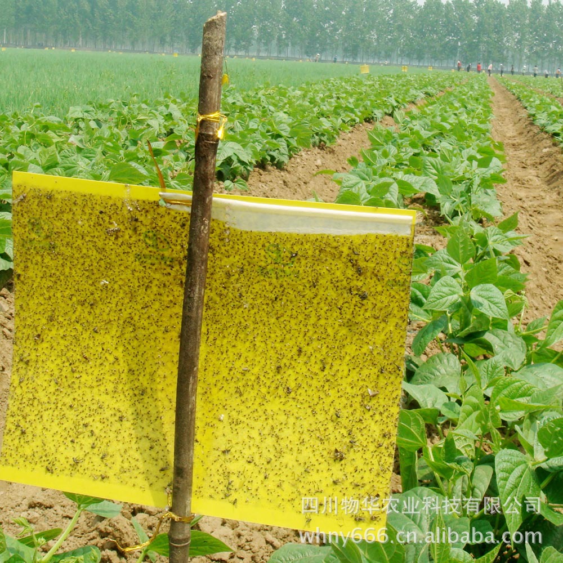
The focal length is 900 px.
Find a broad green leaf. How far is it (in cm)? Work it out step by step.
Position in the image: (514, 485)
Edge pixels: (513, 450), (516, 530)
Apparent size = √((516 − 513)² + (530 − 450)²) = 80 px
True size ≈ 5.9 cm
Distance = focal length × true size / apparent size = 900 × 5.9 / 80 = 66.4 cm
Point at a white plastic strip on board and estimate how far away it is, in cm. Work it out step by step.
Position in the image: (296, 217)
Edge pixels: (166, 205), (411, 228)
Apparent size = √((411 − 166)² + (228 − 205)²) = 246 px
True size ≈ 17.7 cm
Distance = focal length × true size / apparent size = 900 × 17.7 / 246 = 64.8 cm
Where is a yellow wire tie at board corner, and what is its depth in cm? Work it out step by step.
Position in the image: (156, 531)
Edge pixels: (120, 550), (193, 514)
Apparent size = √((193 − 120)² + (550 − 514)²) = 81 px
True size ≈ 5.9 cm
Distance = focal length × true size / apparent size = 900 × 5.9 / 81 = 65.6 cm
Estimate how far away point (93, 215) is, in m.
0.670
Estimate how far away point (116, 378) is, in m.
0.680
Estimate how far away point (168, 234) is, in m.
0.663
